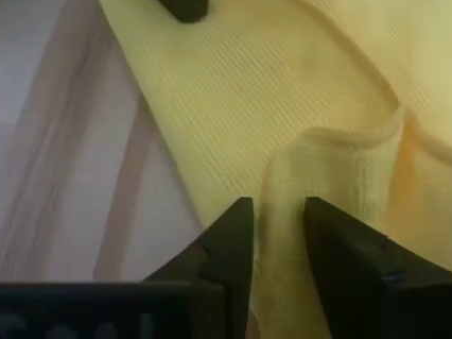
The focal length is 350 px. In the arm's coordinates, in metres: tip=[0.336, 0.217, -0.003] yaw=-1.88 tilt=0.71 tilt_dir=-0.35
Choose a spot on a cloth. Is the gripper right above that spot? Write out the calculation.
Cloth: at (275, 221)
Going straight down, the gripper lands at: (275, 212)
Error right in the image ≈ 0.000 m
Error up in the image ≈ -0.003 m
Image right, in the arm's axes = (cos(yaw), sin(yaw)) = (cos(-1.88), sin(-1.88)) = (-0.304, -0.953)
Image up, in the arm's axes = (-sin(yaw), cos(yaw)) = (0.953, -0.304)
Move = error right × image right + error up × image up = 0.000 × (-0.304, -0.953) + (-0.003) × (0.953, -0.304) = (-0.003, 0.001) m
Goal = tip + move = (0.336, 0.217) + (-0.003, 0.001) = (0.333, 0.218) m
Distance to move = √((-0.003)² + 0.001²) = 0.003 m
Lined up (within 0.02 m)? 0.003 < 0.02, so yes
